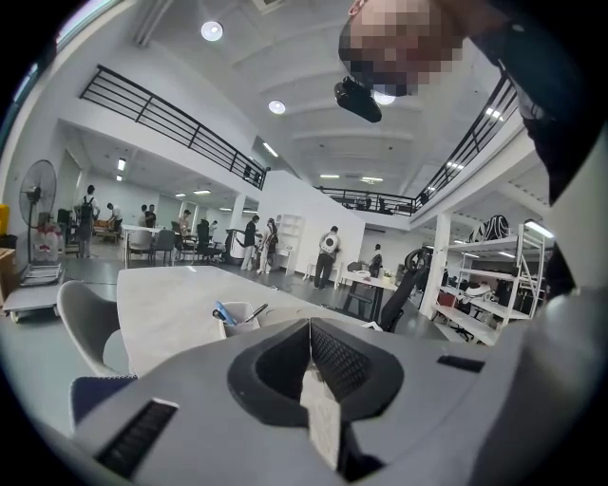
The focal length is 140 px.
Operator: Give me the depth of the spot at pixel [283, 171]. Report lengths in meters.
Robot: 5.017 meters, roughly.
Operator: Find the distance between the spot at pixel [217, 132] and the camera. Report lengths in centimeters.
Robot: Approximately 329.1 centimeters.
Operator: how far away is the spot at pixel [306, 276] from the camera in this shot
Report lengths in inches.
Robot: It's roughly 171.1 inches from the lens.
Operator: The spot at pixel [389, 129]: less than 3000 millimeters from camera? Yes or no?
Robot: no
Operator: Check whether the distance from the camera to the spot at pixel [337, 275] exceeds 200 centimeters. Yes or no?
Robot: yes
